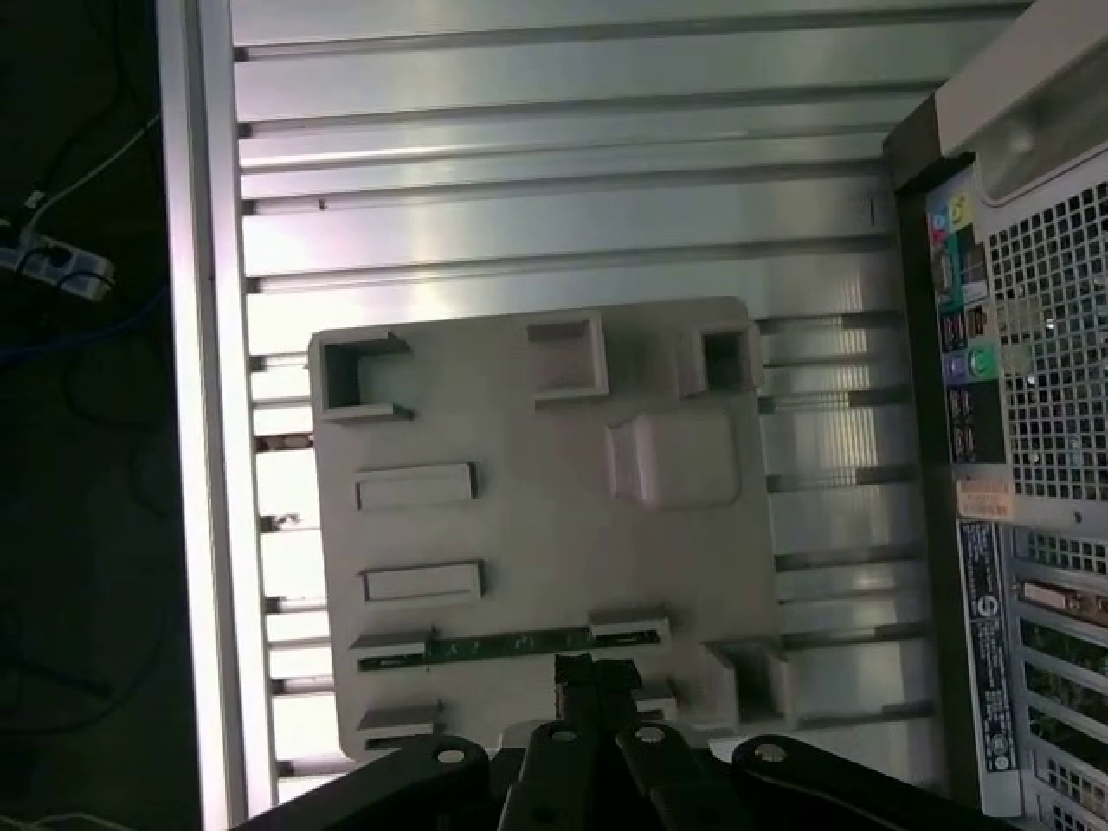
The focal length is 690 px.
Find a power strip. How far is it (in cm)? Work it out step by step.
Pixel: (47, 267)
Edge pixels: (44, 282), (59, 241)
Size in pixels = sqrt((59 - 44)^2 + (282 - 241)^2) = 44 px
Actual size: about 7.2 cm
Depth = focal length * actual size / size in pixels = 690 * 7.2 / 44 = 112.9 cm
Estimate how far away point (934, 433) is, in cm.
32.8
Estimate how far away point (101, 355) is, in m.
1.149
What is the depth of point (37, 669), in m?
1.127
